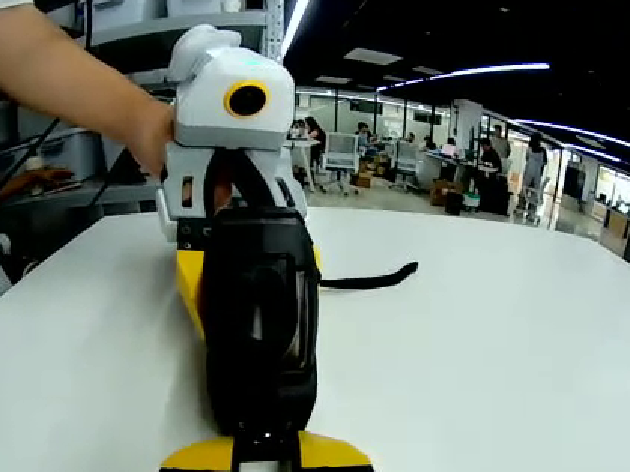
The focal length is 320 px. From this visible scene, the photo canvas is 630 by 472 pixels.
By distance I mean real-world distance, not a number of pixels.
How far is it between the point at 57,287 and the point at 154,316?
0.400 ft

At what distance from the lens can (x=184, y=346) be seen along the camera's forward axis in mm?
168

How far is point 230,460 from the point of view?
0.247 ft

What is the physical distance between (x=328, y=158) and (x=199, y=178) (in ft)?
13.434

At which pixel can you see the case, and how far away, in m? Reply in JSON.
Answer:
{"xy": [262, 307], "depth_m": 0.107}

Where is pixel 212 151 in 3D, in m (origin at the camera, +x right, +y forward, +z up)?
(-0.067, 0.204, 0.060)

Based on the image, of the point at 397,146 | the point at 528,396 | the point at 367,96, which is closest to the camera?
the point at 528,396

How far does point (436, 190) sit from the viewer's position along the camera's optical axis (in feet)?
13.793

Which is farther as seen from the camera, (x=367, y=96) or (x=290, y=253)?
(x=367, y=96)

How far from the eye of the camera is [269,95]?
17.7 centimetres

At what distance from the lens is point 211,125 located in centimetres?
18.1

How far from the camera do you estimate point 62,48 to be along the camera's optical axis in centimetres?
19.3

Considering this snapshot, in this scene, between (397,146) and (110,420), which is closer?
(110,420)

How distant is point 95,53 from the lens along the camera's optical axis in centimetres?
75.1

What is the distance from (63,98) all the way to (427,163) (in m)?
5.168

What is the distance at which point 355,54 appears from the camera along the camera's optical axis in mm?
4773

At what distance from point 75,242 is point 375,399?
0.394 metres

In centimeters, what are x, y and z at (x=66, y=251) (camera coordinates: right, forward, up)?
(-29.3, 29.6, -0.8)
